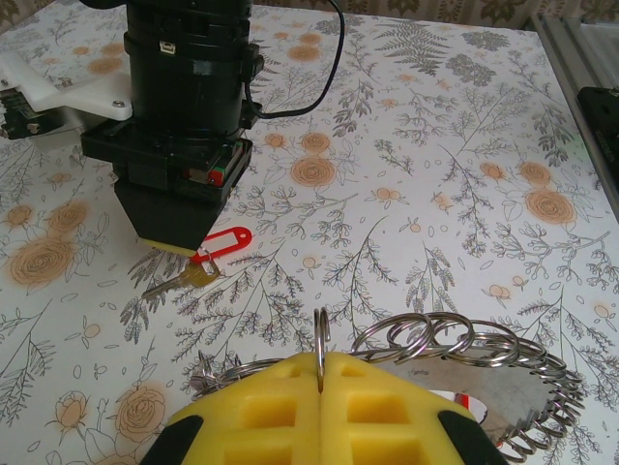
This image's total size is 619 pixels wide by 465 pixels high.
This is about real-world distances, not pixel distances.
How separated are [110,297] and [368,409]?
9.24 inches

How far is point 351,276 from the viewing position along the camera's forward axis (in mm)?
268

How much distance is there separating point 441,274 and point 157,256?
0.21 meters

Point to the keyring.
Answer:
[455,341]

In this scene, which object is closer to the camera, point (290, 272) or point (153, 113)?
point (153, 113)

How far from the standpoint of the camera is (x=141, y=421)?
0.679ft

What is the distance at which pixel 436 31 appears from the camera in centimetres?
51.6

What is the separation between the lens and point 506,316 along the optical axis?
0.25m

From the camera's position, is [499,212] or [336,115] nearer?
[499,212]

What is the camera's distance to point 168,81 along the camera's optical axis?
0.17 meters

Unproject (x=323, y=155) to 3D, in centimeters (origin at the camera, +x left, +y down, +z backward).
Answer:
(-1.0, -7.2, -35.0)

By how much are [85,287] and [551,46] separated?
60.3 centimetres

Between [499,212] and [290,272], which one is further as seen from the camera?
[499,212]

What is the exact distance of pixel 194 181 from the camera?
7.32 inches

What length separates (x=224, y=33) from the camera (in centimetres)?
16.8

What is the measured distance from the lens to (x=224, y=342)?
0.24 meters

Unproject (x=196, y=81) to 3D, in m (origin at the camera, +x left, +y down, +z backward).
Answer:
(0.054, -0.070, -0.174)

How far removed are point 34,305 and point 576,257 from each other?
38.9cm
